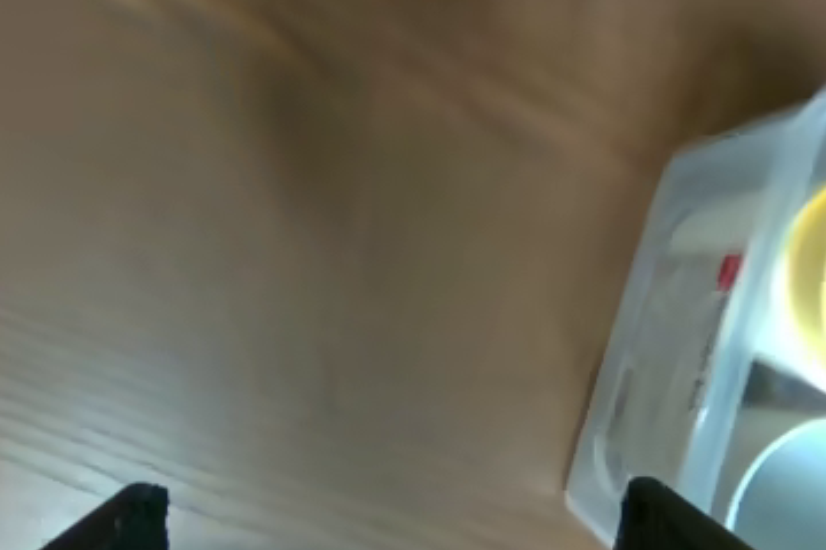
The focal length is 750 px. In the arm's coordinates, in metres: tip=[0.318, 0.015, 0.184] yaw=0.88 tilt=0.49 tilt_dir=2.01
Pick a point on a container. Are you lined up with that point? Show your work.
Container: at (682, 358)
Where the gripper would land: (268, 337)
Gap right in the picture ≈ 0.131 m
Gap up in the picture ≈ 0.000 m
Picture right, in the arm's axes = (cos(yaw), sin(yaw)) = (cos(0.88), sin(0.88)) = (0.637, 0.771)
Picture up, in the arm's axes = (-sin(yaw), cos(yaw)) = (-0.771, 0.637)
Move = gap right * picture right + gap up * picture up = 0.131 * (0.637, 0.771) + 0.000 * (-0.771, 0.637) = (0.083, 0.101) m
New position = tip + move = (0.318, 0.015) + (0.083, 0.101) = (0.401, 0.116) m
Length of the move = sqrt(0.083^2 + 0.101^2) = 0.131 m
Lined up (within 0.02 m)? 0.131 >= 0.02, so no
